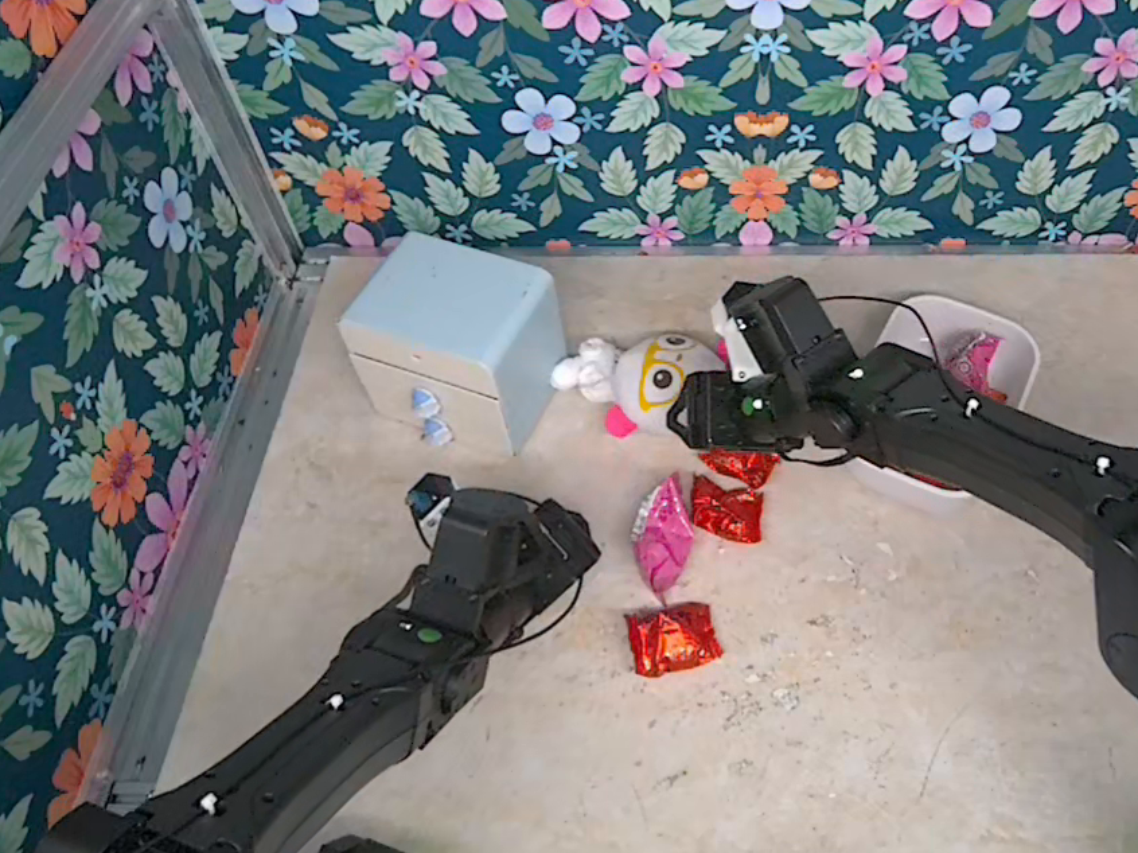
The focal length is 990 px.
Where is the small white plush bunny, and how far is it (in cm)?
(588, 367), 105.7 cm
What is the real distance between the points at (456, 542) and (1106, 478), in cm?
42.0
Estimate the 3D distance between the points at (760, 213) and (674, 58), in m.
0.236
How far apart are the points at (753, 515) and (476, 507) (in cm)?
35.3
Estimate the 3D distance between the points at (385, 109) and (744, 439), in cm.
58.6
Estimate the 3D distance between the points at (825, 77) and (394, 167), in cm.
51.1
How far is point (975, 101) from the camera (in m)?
1.108
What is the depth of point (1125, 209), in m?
1.218
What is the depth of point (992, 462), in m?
0.600
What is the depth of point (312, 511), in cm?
100.2
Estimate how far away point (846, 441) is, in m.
0.693
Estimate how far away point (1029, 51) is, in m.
1.056
